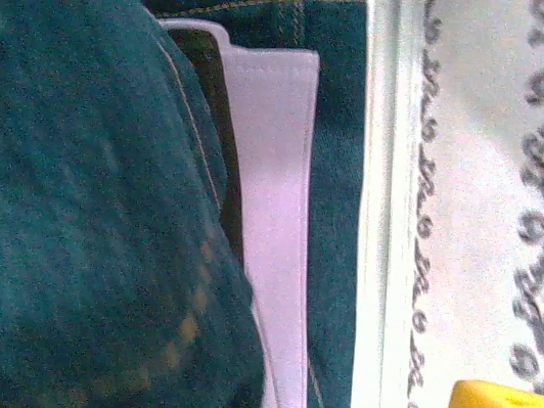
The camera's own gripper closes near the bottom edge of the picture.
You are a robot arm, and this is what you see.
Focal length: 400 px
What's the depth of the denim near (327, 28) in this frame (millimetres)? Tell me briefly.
Looks like 154 mm.

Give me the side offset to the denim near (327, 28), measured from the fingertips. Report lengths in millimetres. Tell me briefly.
Maybe 28 mm to the right.

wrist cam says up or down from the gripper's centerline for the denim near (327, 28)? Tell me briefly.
Up.

